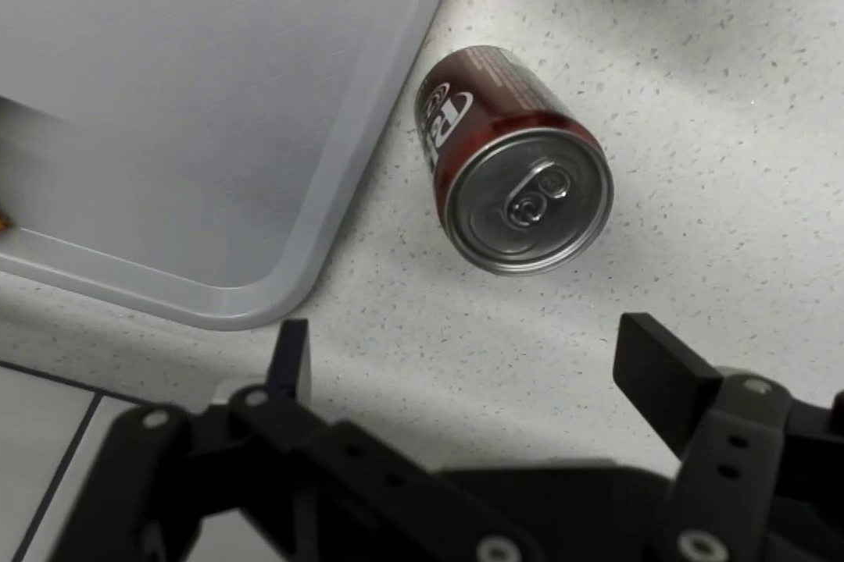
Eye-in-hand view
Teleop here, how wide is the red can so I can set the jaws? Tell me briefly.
The real-world width of the red can is close to 5.1 cm.
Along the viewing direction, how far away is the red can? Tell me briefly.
The range from the camera to the red can is 17.8 cm.
